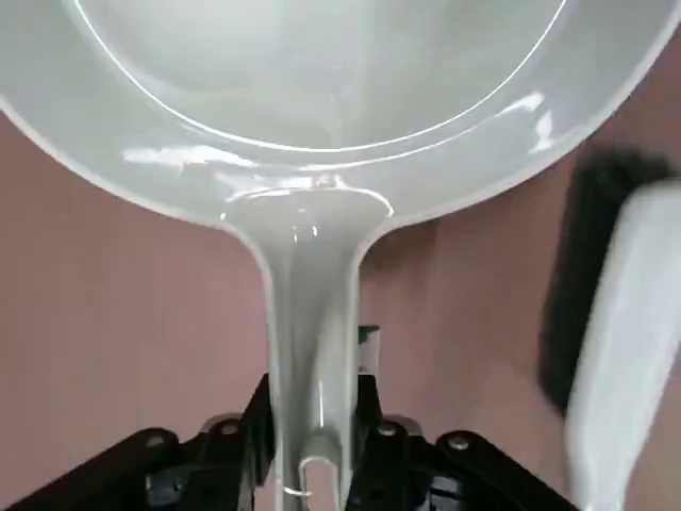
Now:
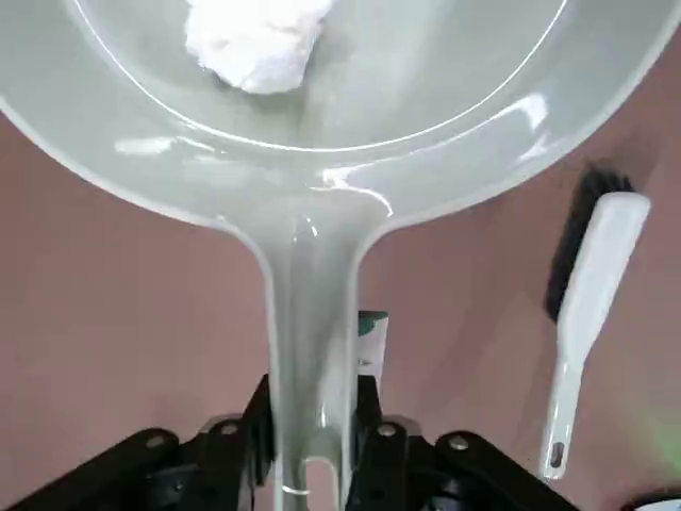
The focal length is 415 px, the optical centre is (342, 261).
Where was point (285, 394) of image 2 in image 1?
moved
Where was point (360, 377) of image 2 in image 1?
on the gripper
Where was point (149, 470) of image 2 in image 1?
on the gripper
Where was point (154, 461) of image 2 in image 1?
on the gripper
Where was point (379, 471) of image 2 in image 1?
on the gripper
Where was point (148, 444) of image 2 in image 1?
on the gripper
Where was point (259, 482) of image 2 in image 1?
on the gripper
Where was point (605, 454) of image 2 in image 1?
out of view
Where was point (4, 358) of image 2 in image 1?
out of view
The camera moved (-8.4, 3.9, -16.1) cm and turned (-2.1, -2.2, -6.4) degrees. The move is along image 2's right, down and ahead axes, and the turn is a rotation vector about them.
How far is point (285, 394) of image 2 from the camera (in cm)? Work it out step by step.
Same point in image 1: it moved, so can't triangulate
Depth by eye ≈ 13.2 cm
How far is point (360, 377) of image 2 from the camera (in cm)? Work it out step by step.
Same point in image 1: it moves with the camera, so can't triangulate
Depth by eye ≈ 13.9 cm
